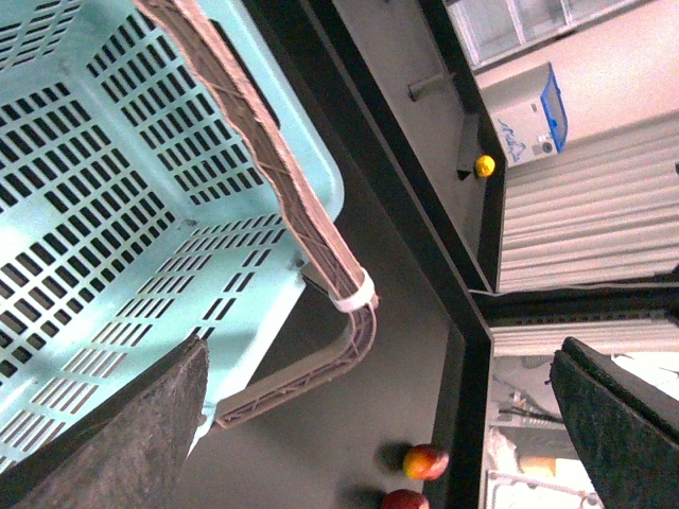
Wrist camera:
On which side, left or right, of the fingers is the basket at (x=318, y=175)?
left

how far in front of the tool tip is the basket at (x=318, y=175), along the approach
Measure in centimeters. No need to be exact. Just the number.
31

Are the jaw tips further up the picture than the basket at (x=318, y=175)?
no

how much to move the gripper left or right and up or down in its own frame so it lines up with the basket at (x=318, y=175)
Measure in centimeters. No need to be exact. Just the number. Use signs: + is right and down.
(-3, 7)

